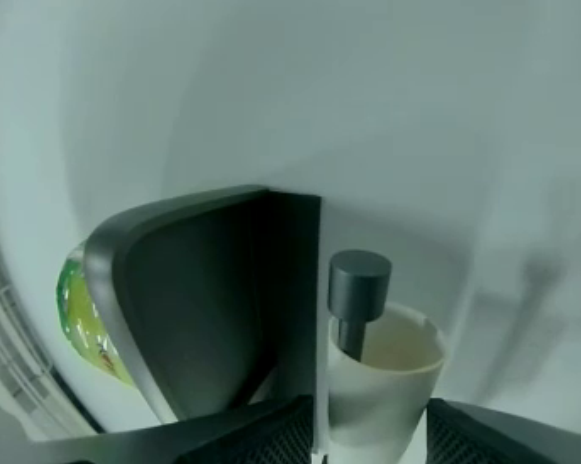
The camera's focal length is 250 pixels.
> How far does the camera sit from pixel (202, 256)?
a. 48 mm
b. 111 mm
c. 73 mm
b. 111 mm
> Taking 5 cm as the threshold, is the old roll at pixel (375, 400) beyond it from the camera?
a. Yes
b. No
a. Yes
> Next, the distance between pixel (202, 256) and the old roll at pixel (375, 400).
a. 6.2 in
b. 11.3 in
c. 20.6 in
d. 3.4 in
d. 3.4 in
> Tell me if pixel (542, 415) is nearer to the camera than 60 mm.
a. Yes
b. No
b. No
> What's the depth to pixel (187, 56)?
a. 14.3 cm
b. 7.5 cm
a. 14.3 cm
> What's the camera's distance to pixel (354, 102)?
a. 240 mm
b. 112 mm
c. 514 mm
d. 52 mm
b. 112 mm
